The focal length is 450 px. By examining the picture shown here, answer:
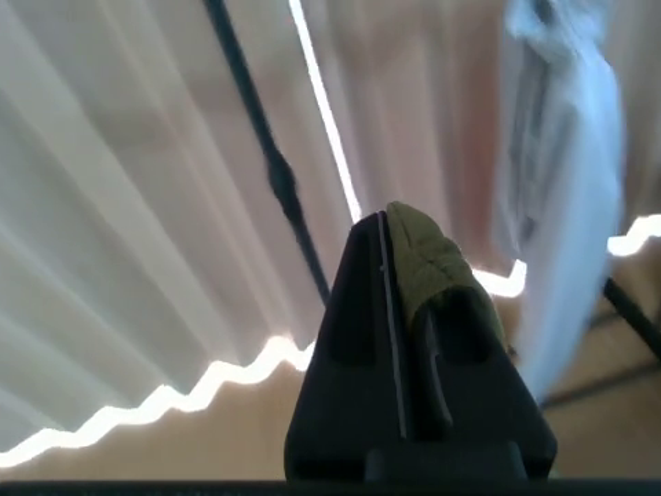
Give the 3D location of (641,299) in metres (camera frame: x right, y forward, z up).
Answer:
(0.855, 1.173, -0.142)

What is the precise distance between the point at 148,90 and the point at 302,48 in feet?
0.790

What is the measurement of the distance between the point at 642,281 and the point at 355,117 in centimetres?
99.0

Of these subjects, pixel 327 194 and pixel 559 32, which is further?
pixel 327 194

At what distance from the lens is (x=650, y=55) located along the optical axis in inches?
32.64

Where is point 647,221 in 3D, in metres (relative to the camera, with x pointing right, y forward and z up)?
(0.864, 1.159, 0.074)

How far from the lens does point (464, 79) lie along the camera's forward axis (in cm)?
78.7

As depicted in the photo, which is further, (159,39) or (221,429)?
(221,429)

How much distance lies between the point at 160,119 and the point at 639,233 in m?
1.227

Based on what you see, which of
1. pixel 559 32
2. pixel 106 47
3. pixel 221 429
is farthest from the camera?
pixel 221 429

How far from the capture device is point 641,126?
940 mm

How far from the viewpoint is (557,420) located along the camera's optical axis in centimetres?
102.4

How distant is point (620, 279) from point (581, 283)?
29.86 inches

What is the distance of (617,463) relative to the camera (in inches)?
37.01

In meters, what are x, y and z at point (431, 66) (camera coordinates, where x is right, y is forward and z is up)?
(0.174, 0.760, 0.313)

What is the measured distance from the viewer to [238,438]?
3.960 feet

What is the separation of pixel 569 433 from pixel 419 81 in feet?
2.823

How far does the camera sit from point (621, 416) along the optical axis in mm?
1002

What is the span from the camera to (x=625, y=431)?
0.981m

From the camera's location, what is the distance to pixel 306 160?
2.694 feet

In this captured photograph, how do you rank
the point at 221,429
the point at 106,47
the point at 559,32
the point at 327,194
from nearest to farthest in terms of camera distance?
the point at 559,32
the point at 106,47
the point at 327,194
the point at 221,429

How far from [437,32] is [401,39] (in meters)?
0.065
